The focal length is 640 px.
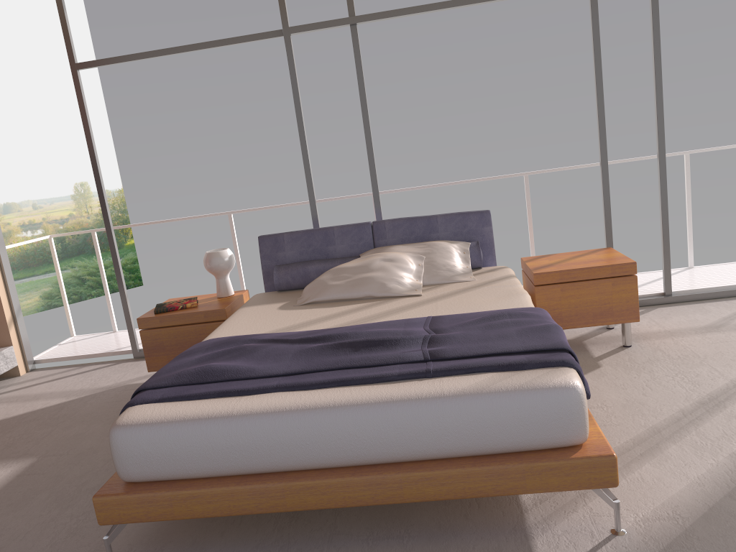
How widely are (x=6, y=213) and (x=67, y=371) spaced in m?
17.9

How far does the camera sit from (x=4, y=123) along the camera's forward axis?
20337mm

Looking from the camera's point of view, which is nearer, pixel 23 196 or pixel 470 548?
pixel 470 548

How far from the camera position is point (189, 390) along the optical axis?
2674mm

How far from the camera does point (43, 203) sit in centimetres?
2125

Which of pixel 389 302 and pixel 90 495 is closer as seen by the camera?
pixel 90 495

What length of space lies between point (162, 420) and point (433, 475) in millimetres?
1053

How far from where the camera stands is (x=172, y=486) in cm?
245

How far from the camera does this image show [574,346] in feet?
14.0

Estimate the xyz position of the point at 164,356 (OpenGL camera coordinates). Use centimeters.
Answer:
(-139, -55, -435)

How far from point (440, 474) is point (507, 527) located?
0.37 metres

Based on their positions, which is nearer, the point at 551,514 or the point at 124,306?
the point at 551,514

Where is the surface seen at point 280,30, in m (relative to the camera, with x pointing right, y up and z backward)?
(-0.65, 1.83, -4.76)

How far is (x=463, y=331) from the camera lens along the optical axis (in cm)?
288

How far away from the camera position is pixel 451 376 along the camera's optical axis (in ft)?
8.08

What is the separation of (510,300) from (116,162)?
22208mm

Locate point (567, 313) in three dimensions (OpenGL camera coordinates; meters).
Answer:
(1.26, -0.23, -4.03)

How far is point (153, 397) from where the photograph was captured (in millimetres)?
2656

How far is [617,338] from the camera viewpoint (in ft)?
14.1

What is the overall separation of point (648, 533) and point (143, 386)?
210cm

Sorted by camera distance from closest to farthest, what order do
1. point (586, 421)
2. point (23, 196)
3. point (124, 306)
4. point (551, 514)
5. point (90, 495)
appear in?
point (586, 421), point (551, 514), point (90, 495), point (124, 306), point (23, 196)

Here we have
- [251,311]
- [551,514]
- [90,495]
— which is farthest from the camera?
[251,311]

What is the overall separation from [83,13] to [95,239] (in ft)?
63.9
